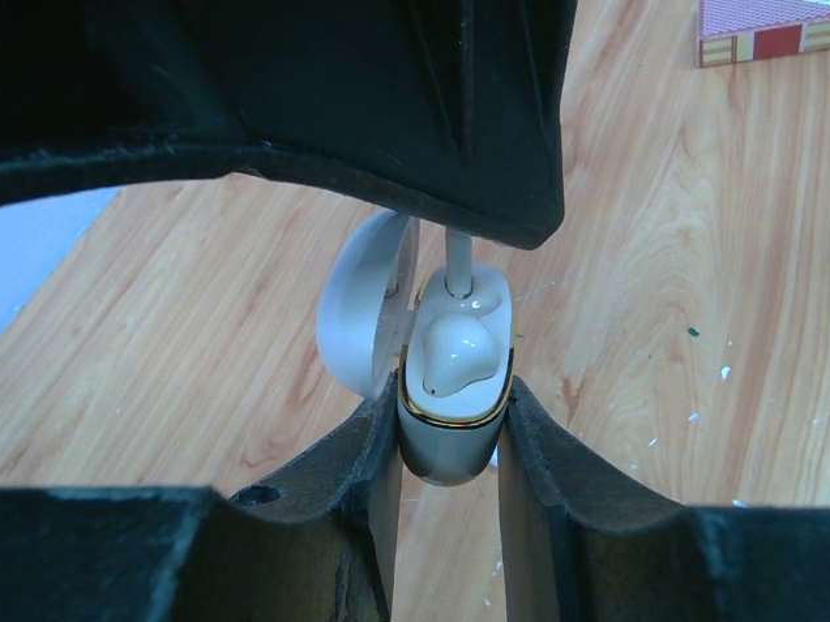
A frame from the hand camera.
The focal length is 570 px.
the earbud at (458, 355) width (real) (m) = 0.014
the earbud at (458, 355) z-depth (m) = 0.107
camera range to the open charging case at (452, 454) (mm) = 110
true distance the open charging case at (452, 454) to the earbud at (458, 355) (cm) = 2.0
